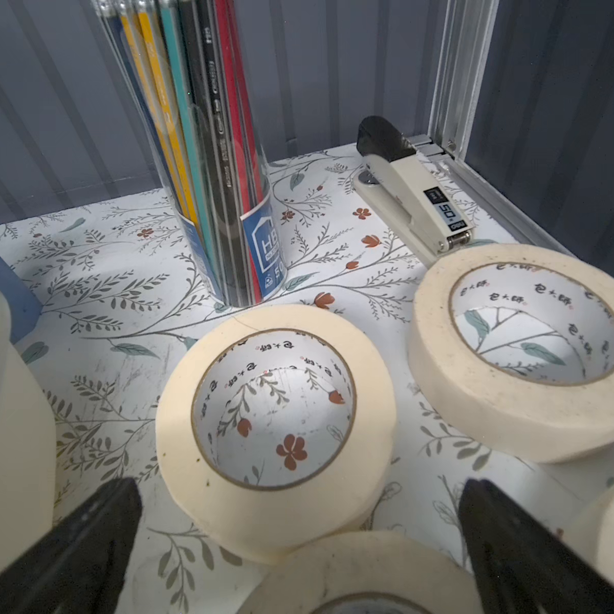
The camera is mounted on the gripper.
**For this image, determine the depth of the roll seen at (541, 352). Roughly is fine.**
21 centimetres

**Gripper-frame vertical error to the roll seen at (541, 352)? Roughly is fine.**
down by 3 centimetres

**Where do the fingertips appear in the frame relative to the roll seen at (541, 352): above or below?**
below

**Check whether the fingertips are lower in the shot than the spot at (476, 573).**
no

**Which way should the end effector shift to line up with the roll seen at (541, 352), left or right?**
right

